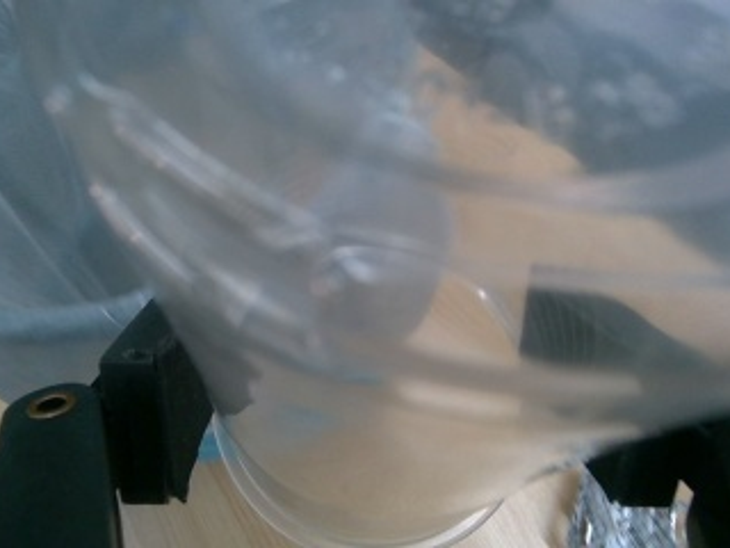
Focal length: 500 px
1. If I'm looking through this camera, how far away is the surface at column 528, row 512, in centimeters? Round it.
35 cm
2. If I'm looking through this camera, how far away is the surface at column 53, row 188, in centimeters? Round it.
29 cm
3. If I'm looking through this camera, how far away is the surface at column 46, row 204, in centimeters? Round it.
29 cm
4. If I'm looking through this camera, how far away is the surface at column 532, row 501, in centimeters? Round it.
35 cm
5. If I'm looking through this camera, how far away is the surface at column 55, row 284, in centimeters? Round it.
29 cm
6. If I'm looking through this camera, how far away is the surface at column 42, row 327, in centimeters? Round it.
14 cm
